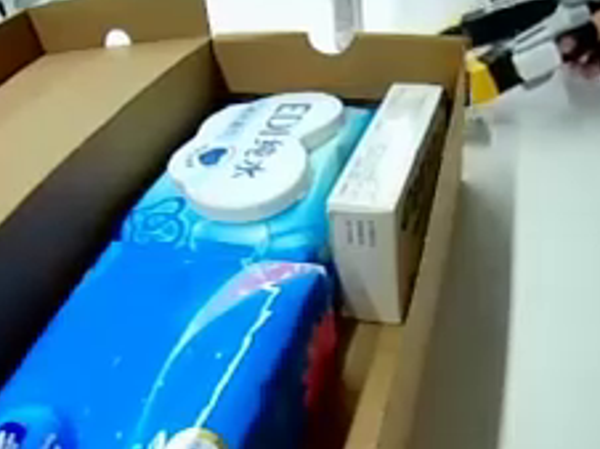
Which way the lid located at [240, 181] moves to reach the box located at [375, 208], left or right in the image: right.
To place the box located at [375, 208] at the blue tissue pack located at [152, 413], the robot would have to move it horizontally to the left in the image.
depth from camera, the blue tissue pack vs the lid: closer
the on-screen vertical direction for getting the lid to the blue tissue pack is down
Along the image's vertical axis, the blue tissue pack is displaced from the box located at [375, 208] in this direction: down.
